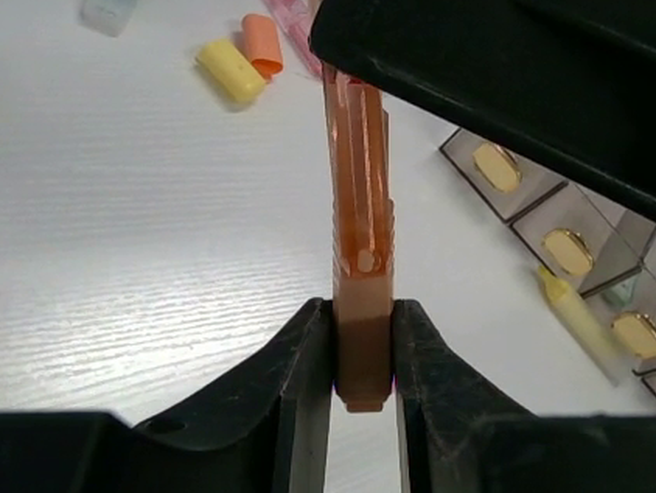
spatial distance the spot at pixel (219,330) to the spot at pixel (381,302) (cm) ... 20.1
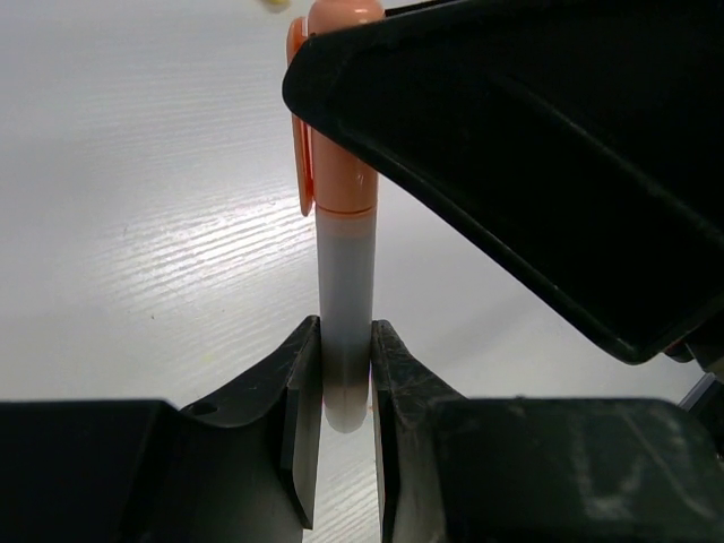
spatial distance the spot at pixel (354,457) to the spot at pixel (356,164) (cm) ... 6.2
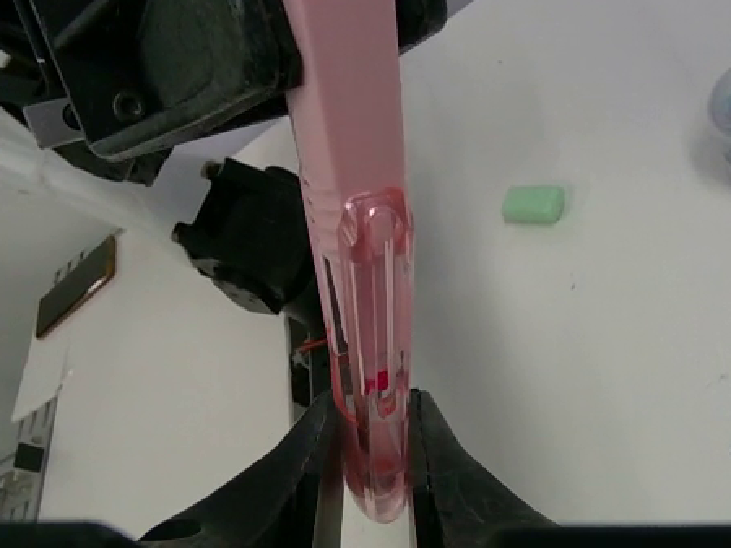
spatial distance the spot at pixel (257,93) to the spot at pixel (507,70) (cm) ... 48.4
